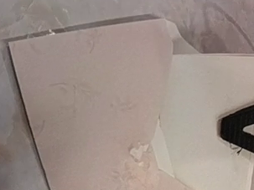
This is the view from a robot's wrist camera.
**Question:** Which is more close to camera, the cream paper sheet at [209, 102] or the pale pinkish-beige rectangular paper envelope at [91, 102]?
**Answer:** The pale pinkish-beige rectangular paper envelope.

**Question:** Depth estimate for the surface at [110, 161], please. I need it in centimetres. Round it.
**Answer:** 17 centimetres.

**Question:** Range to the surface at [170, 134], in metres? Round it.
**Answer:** 0.20 metres.

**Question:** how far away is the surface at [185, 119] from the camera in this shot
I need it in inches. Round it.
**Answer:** 8 inches.

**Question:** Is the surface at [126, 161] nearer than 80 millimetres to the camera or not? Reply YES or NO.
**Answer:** NO.

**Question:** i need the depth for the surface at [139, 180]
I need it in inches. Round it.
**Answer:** 7 inches.

